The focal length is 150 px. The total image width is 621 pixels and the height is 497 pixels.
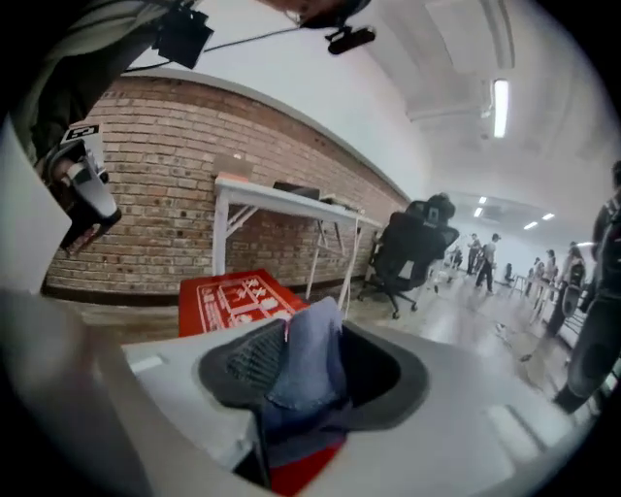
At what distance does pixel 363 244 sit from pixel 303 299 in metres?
1.048

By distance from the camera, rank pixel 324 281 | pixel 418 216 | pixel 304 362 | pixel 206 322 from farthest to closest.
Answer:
pixel 324 281 → pixel 418 216 → pixel 206 322 → pixel 304 362

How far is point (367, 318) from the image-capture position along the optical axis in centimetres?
111.3

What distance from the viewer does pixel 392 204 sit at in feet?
6.740

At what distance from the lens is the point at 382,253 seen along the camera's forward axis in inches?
48.45

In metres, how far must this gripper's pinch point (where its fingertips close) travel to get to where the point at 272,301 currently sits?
0.151

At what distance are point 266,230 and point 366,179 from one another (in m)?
1.283

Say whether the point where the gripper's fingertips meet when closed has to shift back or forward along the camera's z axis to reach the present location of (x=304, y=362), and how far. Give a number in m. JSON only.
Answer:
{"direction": "back", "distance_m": 0.023}

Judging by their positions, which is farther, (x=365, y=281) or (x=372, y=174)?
(x=365, y=281)

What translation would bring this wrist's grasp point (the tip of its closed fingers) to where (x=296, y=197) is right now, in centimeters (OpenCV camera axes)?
(-3.8, -20.4, 31.9)

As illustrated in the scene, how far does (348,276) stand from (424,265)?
71.3 cm

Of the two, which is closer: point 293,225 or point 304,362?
point 304,362

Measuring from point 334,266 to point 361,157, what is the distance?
46.75 inches

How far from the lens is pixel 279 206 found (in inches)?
20.33

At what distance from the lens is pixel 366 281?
1867mm

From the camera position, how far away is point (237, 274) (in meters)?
0.312

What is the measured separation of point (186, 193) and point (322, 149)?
1.084 m

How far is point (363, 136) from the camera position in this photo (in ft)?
3.945

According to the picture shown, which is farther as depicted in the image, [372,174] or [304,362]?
[372,174]

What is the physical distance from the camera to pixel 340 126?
102.2 centimetres

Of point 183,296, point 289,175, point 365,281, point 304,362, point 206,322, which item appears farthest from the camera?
point 365,281

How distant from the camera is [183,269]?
29.69 inches

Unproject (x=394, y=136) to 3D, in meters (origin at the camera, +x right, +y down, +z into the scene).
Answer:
(1.113, -1.489, 1.521)

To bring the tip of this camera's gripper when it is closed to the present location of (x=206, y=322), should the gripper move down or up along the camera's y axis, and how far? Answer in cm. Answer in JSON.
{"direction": "down", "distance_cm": 5.0}

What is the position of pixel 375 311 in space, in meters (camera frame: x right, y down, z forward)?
(0.611, 0.602, 1.251)

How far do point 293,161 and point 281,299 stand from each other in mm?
1073

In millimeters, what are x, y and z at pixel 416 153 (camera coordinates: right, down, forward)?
(1903, -1692, 2030)
